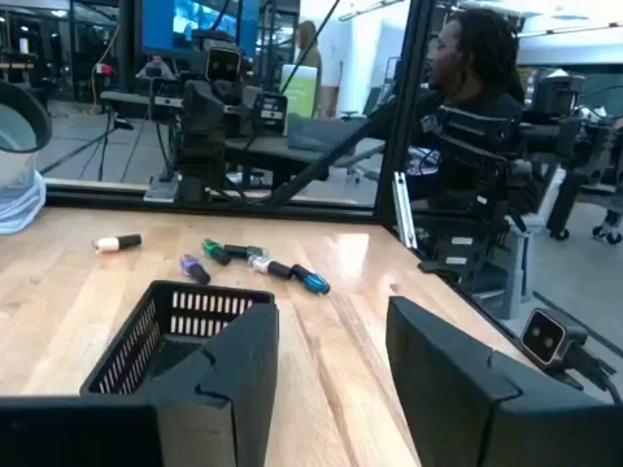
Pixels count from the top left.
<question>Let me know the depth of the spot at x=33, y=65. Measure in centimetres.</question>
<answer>~382.8 centimetres</answer>
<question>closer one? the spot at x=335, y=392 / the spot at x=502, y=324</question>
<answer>the spot at x=335, y=392</answer>
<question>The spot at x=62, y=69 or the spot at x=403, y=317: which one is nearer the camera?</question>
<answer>the spot at x=403, y=317</answer>
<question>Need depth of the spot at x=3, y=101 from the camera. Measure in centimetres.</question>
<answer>~55.3 centimetres</answer>
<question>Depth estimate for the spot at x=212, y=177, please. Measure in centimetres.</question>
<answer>~74.1 centimetres</answer>
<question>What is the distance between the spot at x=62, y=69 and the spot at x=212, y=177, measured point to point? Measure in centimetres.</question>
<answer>~416.7 centimetres</answer>
